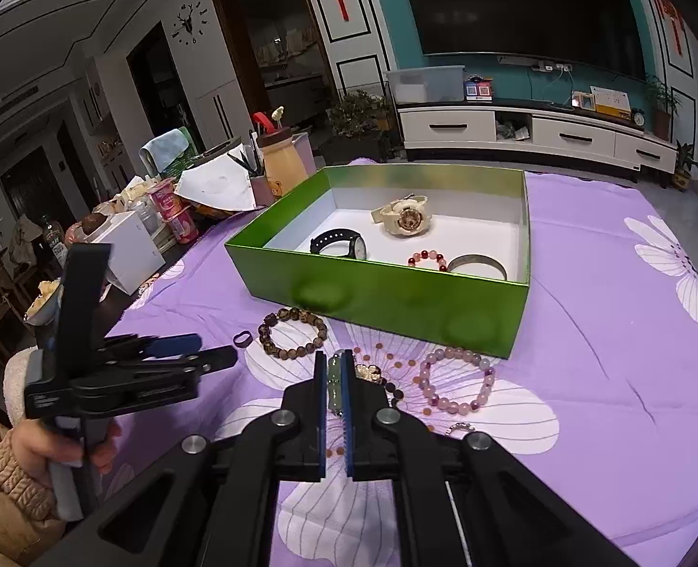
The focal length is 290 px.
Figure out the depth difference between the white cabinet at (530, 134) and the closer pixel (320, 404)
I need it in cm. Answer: ~128.7 centimeters
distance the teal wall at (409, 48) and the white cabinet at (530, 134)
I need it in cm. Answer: ~98.1 centimeters
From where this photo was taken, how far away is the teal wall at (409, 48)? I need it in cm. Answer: ~149.6 centimeters
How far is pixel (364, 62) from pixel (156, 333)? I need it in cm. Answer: ~216.3 centimeters
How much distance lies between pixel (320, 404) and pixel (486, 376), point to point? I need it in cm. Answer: ~14.8 centimeters
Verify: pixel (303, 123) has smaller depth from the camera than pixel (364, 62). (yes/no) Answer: No
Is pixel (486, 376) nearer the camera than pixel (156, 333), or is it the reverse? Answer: Pixel (486, 376)
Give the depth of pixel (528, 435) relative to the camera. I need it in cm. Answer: ~14.8 centimeters
